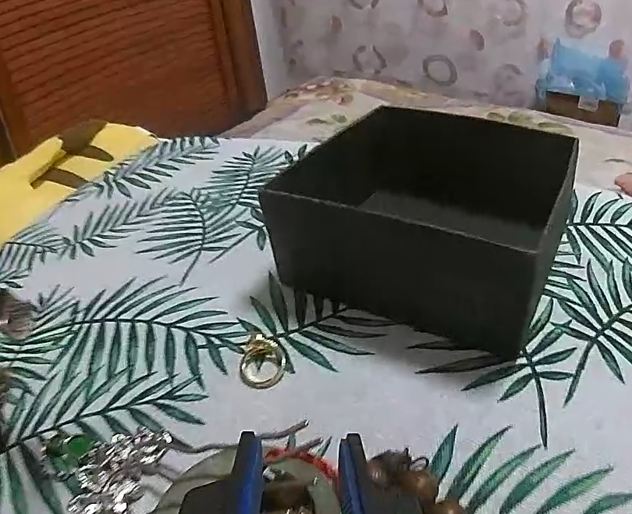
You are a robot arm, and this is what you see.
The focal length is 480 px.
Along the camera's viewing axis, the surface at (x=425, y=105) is 1.31 m out.
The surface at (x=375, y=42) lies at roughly 2.04 m from the camera.
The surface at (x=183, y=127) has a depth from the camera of 1.24 m.
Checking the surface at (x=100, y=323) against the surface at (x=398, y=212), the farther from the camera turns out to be the surface at (x=398, y=212).
